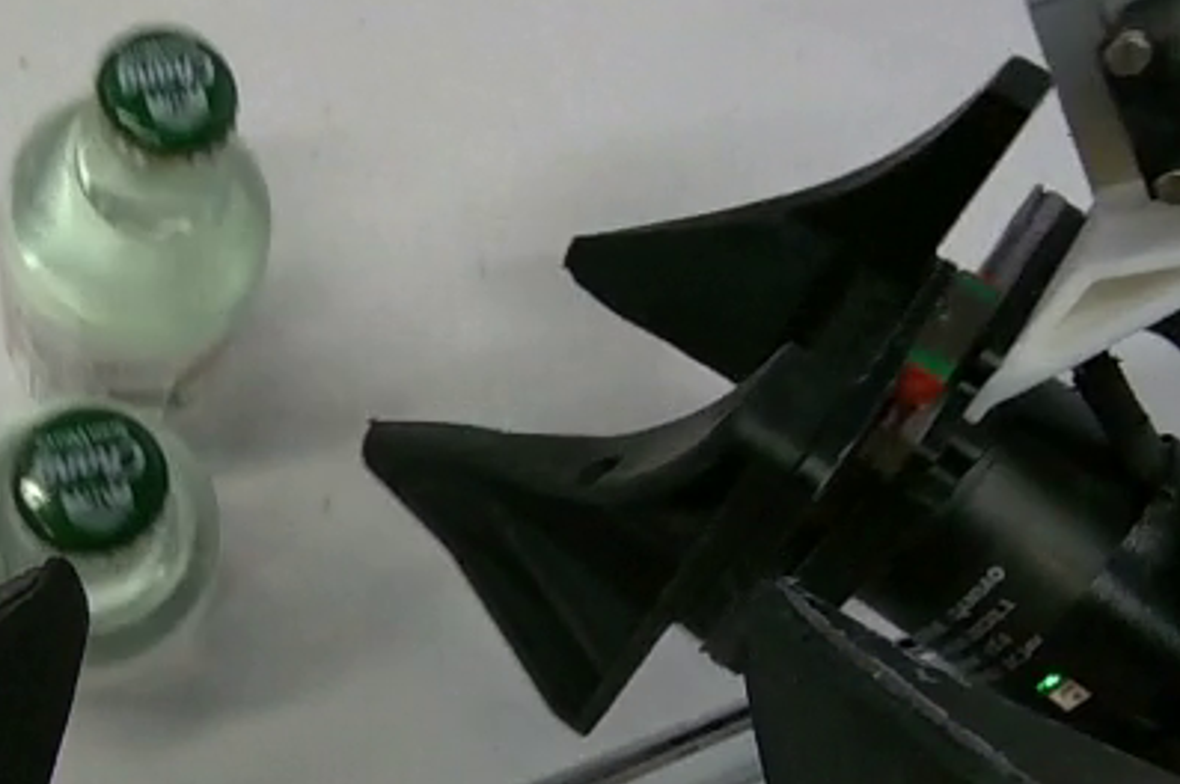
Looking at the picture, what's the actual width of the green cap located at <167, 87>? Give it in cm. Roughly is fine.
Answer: 3 cm
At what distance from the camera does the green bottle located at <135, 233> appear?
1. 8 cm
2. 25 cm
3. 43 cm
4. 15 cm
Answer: 2. 25 cm
